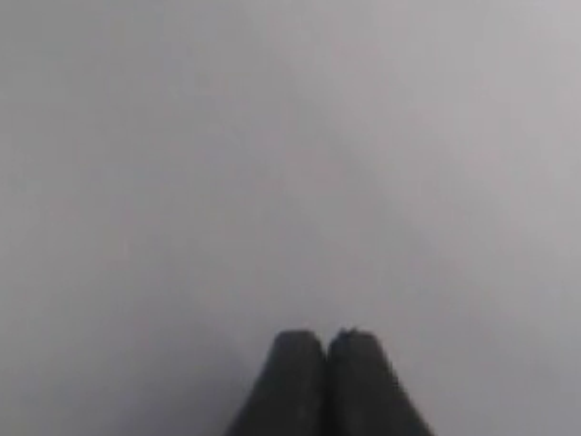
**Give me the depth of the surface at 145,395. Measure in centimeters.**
Close to 12.2 centimeters.

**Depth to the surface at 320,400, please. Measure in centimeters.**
Somewhere near 9.8 centimeters.

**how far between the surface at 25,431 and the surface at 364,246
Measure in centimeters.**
roughly 5.1 centimeters

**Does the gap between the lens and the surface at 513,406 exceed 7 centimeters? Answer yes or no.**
yes

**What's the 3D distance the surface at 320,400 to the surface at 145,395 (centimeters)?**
I get 3.3 centimeters.

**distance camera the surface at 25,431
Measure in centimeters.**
It's roughly 11.7 centimeters from the lens.

